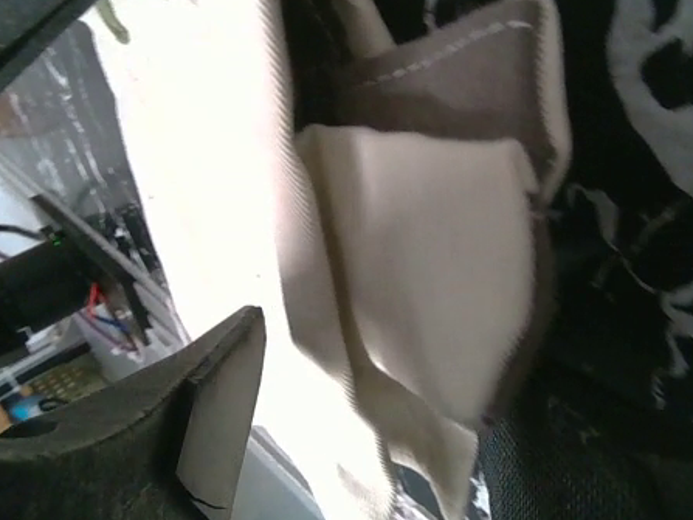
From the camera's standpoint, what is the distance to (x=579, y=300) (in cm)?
12.0

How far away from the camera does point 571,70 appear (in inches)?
3.80

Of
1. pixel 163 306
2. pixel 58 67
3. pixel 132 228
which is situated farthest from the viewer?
pixel 163 306

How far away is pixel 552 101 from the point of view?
8.9 cm

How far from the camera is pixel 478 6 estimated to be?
0.104 meters

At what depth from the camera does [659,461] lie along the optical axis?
0.244 feet

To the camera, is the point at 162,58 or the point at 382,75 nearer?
the point at 382,75

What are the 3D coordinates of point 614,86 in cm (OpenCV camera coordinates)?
(4.2, -2.7, 9.2)

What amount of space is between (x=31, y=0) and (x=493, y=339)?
0.122 metres

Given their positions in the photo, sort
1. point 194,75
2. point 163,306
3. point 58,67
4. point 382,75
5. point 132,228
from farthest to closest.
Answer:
point 163,306 > point 132,228 > point 58,67 > point 194,75 > point 382,75

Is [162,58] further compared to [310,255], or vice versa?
[162,58]

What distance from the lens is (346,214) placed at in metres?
0.111

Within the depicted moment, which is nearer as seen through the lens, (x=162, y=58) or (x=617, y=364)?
(x=617, y=364)

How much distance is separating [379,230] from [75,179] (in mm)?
374

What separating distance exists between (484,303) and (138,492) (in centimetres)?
6.4

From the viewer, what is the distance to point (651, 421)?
0.265 ft

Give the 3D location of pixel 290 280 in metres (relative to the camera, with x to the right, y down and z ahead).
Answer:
(-0.011, 0.004, 0.125)

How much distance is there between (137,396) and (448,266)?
0.055 metres

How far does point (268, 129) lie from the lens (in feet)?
0.363

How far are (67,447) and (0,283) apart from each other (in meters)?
0.445

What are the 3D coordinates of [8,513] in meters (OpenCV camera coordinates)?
(-0.036, 0.027, 0.066)

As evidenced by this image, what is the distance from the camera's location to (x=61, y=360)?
2.662 feet
